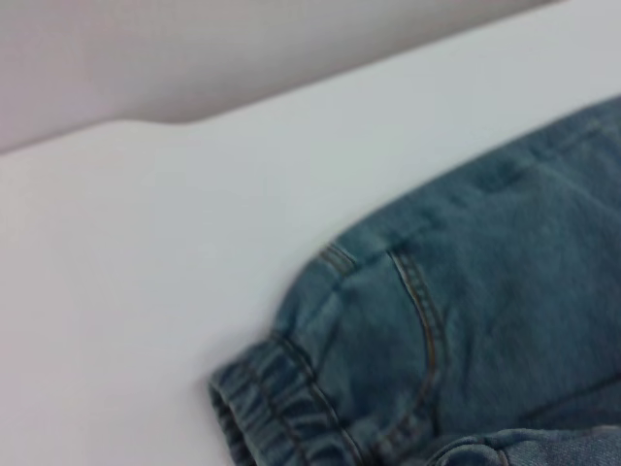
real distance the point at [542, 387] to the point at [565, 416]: 1.5 centimeters
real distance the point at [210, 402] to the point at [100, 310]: 8.1 centimeters
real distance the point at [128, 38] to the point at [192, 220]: 11.5 centimeters
